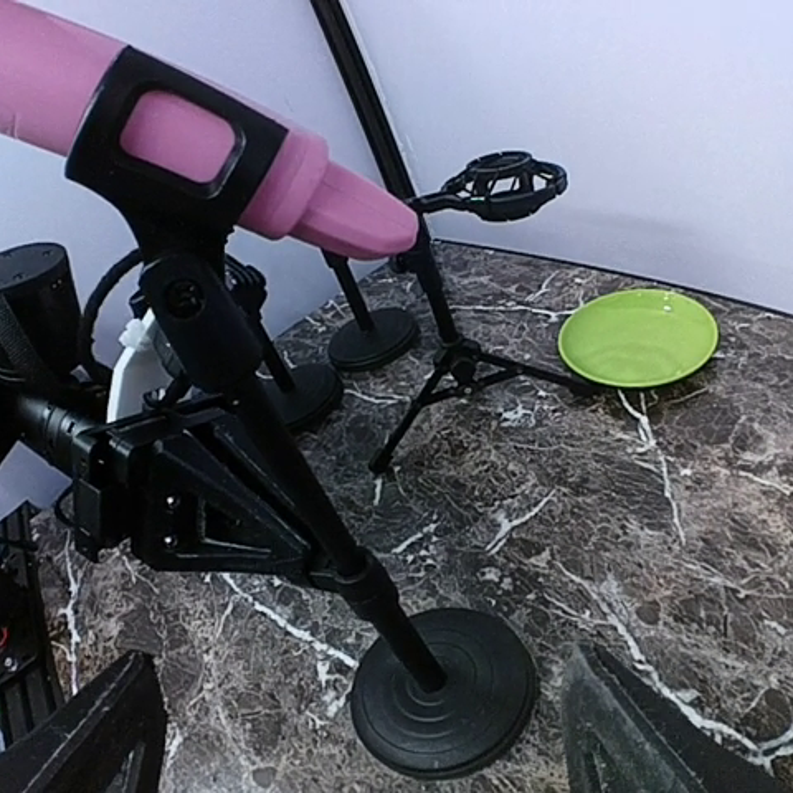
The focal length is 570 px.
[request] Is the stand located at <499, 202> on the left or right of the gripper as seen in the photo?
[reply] right
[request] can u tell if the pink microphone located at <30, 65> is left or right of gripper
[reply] left
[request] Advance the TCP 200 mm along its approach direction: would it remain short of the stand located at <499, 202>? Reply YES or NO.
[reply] YES
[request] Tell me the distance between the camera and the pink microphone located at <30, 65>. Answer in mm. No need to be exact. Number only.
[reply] 100
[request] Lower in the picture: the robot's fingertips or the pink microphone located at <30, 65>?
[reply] the robot's fingertips
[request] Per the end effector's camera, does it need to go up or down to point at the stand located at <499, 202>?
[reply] up
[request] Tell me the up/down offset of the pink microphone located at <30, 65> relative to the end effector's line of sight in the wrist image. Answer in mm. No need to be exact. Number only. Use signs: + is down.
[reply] -113
